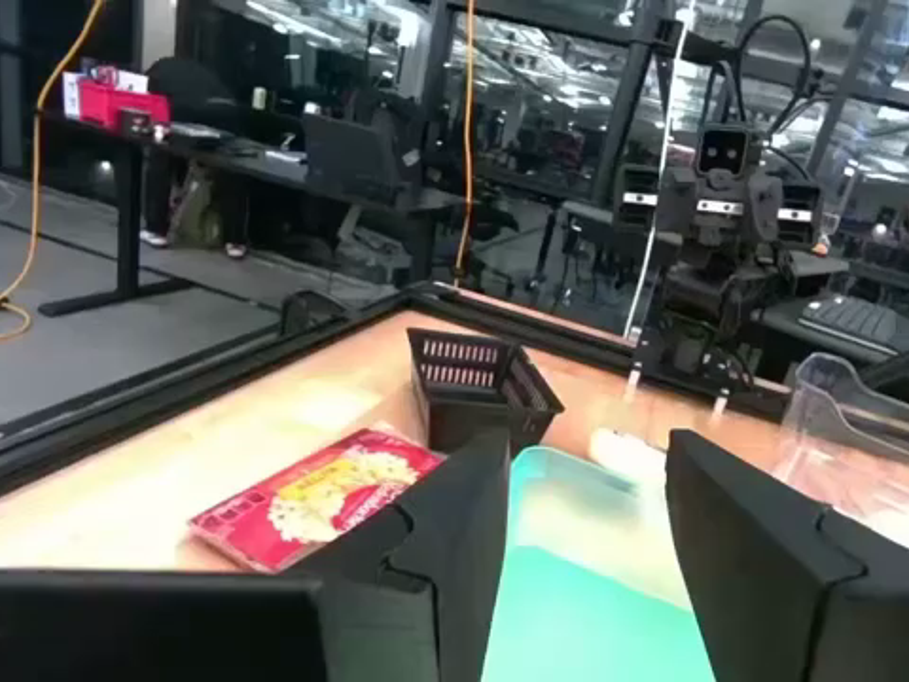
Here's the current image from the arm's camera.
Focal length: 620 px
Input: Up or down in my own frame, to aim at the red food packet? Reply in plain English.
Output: I'd say down.
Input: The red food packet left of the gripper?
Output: Yes
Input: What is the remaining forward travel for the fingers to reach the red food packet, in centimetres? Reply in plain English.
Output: 20.4 cm forward.
